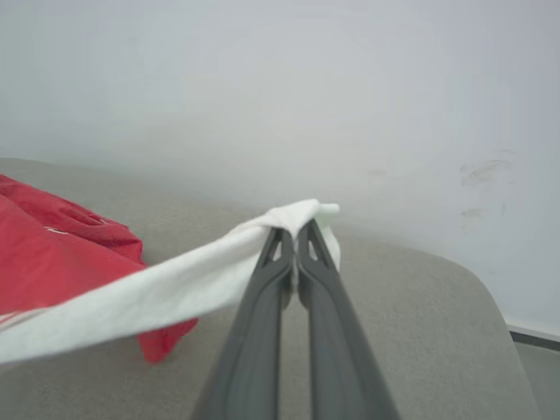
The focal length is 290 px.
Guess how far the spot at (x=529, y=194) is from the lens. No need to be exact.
The z-distance from the camera to the spot at (x=529, y=194) is 0.52 meters.
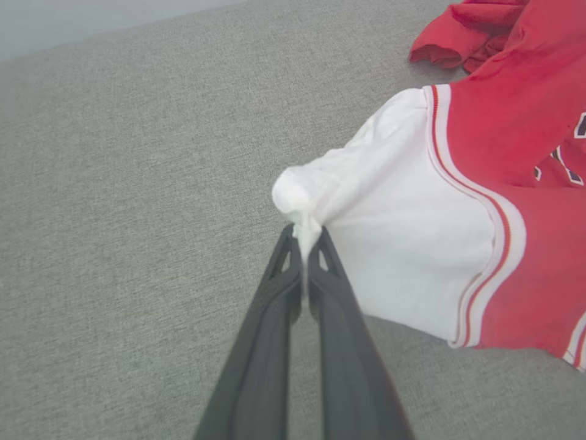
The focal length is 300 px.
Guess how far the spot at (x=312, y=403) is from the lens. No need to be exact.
The z-distance from the camera to the spot at (x=312, y=403) is 0.16 meters.
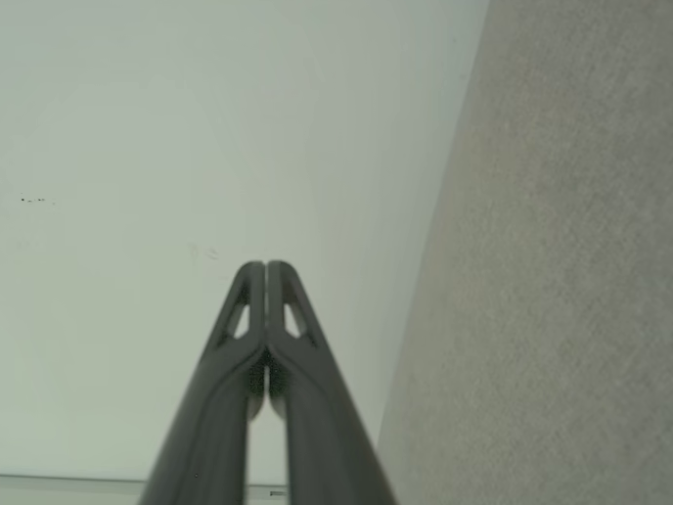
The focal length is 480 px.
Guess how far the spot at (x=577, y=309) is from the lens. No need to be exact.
The z-distance from the camera to the spot at (x=577, y=309) is 0.22 meters.
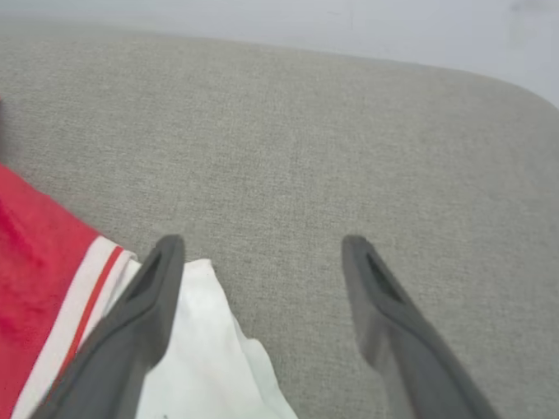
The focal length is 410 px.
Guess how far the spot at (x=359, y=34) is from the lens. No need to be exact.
The z-distance from the camera to the spot at (x=359, y=34) is 0.54 meters.
